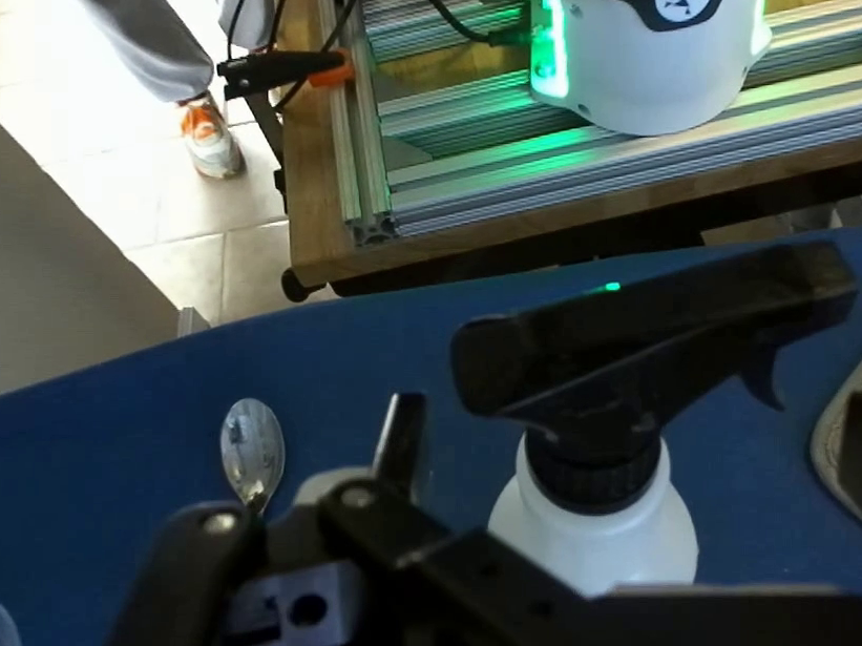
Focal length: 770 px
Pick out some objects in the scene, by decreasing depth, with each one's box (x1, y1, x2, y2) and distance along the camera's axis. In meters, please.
1. metal spoon: [219, 398, 285, 515], 0.409 m
2. white spray bottle: [451, 242, 856, 597], 0.145 m

